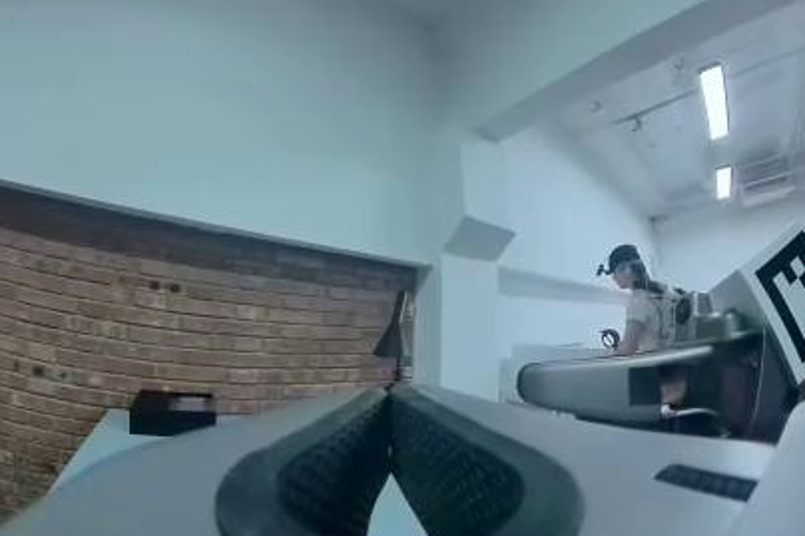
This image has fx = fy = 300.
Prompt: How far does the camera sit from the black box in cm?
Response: 65.1

